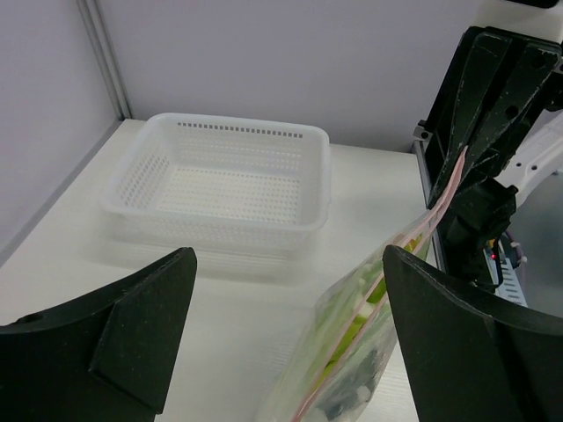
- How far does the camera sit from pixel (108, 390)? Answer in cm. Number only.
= 8.0
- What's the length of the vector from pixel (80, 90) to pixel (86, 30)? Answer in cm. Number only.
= 12.6
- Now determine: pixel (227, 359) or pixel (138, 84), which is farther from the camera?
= pixel (138, 84)
